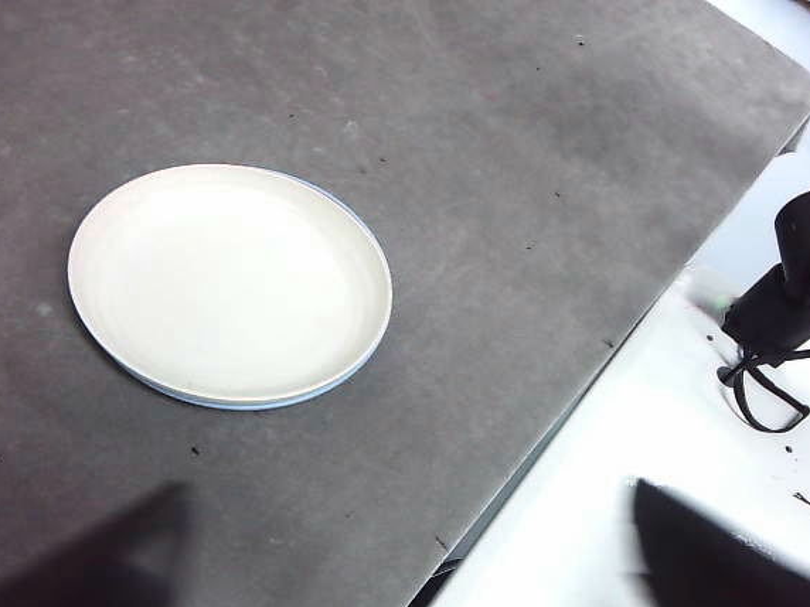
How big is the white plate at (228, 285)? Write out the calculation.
Real size ~ 21.1 cm
Opposite edges: (68, 287), (391, 287)
Apparent size = 391 - 68 = 323 px
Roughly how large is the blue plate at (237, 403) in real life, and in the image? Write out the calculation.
Real size ~ 21.1 cm
Opposite edges: (68, 287), (391, 287)
Apparent size = 391 - 68 = 323 px
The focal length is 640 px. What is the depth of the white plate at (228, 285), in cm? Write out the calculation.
Depth = focal length * real size / apparent size = 640 * 21.1 / 323 = 41.8 cm
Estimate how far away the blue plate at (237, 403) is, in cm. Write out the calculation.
Depth = focal length * real size / apparent size = 640 * 21.1 / 323 = 41.8 cm
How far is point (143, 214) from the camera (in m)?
0.45
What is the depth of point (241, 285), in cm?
44.9
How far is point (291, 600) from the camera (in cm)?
35.5
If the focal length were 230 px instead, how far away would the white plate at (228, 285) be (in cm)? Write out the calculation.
Depth = focal length * real size / apparent size = 230 * 21.1 / 323 = 15.0 cm
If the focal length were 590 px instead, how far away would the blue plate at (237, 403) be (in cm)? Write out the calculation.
Depth = focal length * real size / apparent size = 590 * 21.1 / 323 = 38.5 cm
